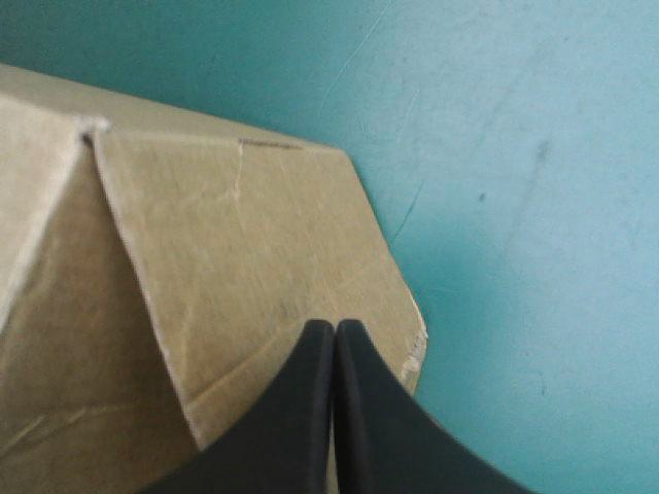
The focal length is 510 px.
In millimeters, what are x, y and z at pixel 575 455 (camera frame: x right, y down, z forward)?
(124, 117, 259)

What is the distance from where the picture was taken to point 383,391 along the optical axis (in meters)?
0.09

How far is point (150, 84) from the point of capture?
1.033ft

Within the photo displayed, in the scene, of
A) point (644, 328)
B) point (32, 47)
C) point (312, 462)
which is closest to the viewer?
point (312, 462)

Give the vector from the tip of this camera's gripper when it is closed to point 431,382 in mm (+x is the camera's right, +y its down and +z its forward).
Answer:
(54, 54, 153)

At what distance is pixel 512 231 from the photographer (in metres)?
0.27

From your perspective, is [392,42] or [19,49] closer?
[392,42]

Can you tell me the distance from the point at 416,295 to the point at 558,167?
0.325 feet

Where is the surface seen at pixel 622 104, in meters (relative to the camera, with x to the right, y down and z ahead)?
(0.147, -0.059, 0.257)

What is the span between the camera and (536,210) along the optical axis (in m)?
0.27

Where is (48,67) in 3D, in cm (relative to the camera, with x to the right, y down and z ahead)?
(-18.0, -10.0, 33.1)

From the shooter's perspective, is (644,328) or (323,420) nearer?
(323,420)

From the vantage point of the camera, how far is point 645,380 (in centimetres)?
25.2

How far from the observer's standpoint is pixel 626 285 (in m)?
0.26

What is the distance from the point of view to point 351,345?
10.4 centimetres

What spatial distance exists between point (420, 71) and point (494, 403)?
0.595ft

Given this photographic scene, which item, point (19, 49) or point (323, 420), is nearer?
point (323, 420)

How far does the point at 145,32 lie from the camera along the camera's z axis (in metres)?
0.32

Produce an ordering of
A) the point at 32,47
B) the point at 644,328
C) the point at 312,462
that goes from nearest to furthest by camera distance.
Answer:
the point at 312,462 → the point at 644,328 → the point at 32,47

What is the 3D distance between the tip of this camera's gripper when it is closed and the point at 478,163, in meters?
0.18

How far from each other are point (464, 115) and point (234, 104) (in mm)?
133

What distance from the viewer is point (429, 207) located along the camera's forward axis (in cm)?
27.6

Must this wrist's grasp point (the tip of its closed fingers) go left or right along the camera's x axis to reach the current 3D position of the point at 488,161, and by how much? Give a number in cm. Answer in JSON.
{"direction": "right", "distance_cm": 8.3}

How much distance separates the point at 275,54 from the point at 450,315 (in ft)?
0.58

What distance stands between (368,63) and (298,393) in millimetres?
234

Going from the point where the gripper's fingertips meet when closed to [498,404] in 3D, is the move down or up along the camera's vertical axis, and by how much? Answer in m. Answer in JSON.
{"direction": "down", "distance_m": 0.063}

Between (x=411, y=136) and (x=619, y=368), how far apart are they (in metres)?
0.16
